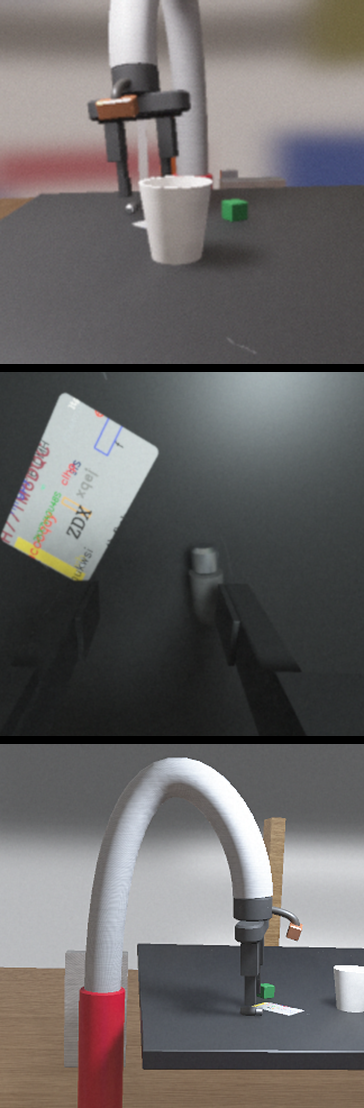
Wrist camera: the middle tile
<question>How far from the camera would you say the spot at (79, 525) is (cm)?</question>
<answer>14.8 centimetres</answer>
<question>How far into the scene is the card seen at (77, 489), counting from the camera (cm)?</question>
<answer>14.1 centimetres</answer>
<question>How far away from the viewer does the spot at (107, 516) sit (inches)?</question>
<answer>5.7 inches</answer>
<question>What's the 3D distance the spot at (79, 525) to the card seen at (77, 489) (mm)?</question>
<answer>19 millimetres</answer>
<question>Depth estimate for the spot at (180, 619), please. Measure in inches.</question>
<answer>6.6 inches</answer>
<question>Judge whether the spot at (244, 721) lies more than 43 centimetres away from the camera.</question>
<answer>no</answer>
